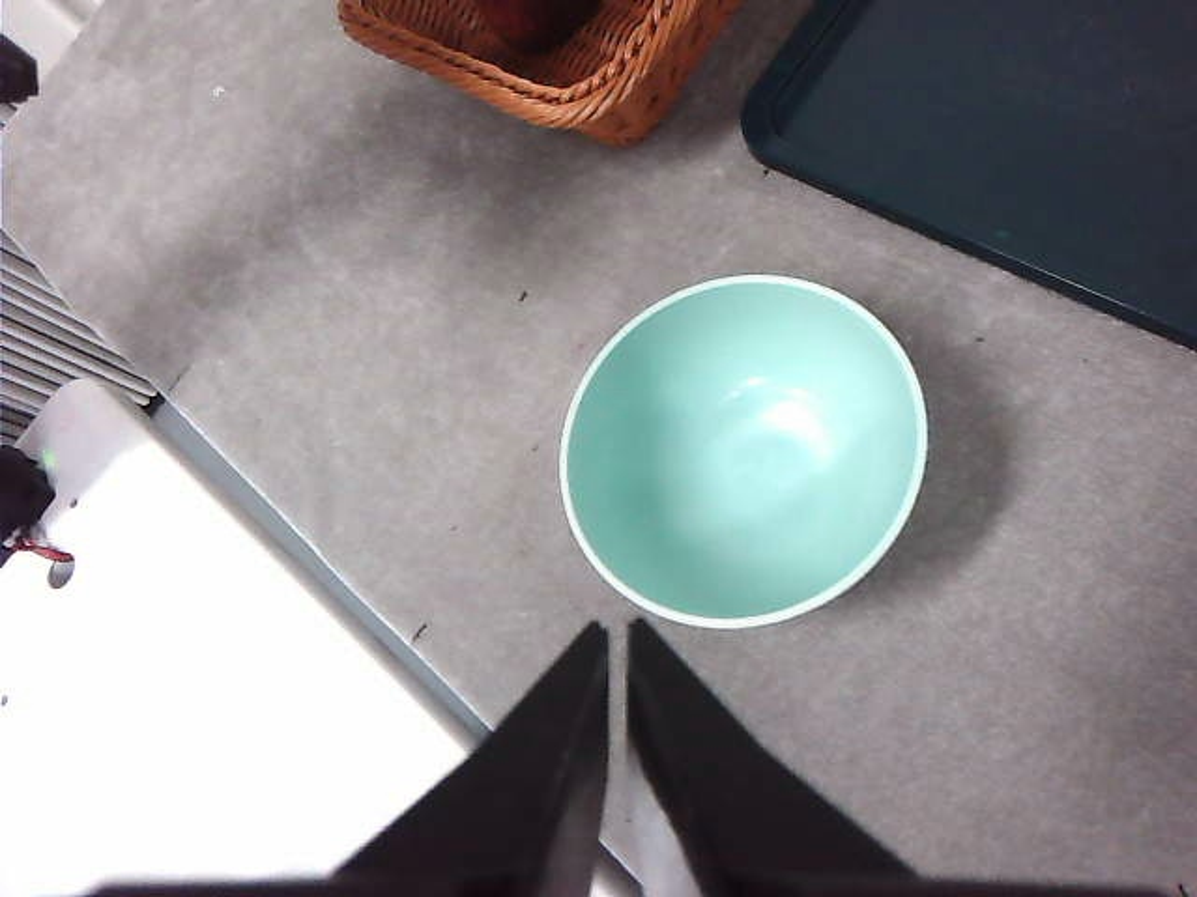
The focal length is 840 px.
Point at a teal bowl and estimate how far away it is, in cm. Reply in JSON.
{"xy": [745, 434], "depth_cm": 32.8}
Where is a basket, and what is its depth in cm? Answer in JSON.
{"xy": [612, 79], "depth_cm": 33.5}
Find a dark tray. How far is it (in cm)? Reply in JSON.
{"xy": [1016, 129], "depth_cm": 32.4}
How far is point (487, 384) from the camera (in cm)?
38.7
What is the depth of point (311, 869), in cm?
34.1
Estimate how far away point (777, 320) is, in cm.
30.1
